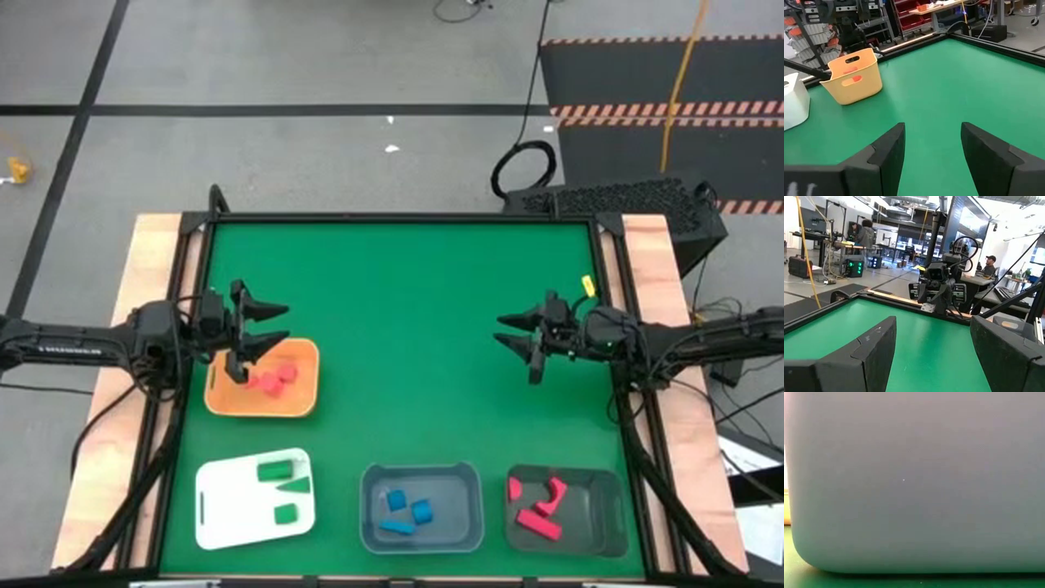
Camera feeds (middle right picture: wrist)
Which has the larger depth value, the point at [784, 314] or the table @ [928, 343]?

The more distant is the point at [784, 314].

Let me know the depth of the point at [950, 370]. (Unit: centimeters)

The depth is 41.4 cm.

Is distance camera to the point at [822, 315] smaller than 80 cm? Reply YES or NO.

YES.

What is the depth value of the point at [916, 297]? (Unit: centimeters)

Close to 59.8 cm.

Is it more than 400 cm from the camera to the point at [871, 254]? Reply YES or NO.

YES.

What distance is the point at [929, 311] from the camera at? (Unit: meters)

I'd say 0.744 m.

